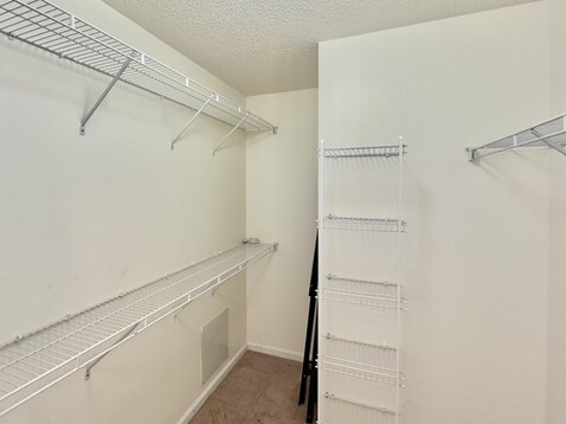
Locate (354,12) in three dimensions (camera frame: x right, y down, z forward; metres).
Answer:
(0.36, -1.04, 1.44)

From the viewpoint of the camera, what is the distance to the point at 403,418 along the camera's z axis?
5.85 feet

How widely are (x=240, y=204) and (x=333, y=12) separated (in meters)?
1.72

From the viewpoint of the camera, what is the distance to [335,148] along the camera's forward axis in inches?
69.2

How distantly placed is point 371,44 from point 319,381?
202 centimetres

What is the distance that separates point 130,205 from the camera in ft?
4.72

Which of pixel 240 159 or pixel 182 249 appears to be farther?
pixel 240 159

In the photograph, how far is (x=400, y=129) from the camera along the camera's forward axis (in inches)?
65.9

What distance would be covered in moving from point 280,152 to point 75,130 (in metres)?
1.77

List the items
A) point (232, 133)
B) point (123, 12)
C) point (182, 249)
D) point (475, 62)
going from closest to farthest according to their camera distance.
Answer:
point (123, 12) → point (475, 62) → point (182, 249) → point (232, 133)

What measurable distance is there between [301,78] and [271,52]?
1.70ft

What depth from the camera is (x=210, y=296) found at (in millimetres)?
2200

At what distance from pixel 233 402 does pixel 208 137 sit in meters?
2.00

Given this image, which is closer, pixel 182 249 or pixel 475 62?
pixel 475 62

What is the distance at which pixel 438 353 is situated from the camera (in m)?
1.71

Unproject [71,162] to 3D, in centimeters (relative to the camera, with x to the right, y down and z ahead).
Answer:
(-90, -21, 111)

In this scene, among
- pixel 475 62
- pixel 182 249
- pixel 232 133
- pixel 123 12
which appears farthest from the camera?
pixel 232 133

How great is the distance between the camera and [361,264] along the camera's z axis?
1.80 metres

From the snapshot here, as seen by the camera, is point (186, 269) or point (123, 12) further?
point (186, 269)

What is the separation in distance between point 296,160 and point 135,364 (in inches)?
75.4

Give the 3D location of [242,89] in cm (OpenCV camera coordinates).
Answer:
(-39, -113, 251)

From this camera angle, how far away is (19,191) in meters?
0.93

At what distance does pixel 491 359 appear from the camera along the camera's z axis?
1644 mm
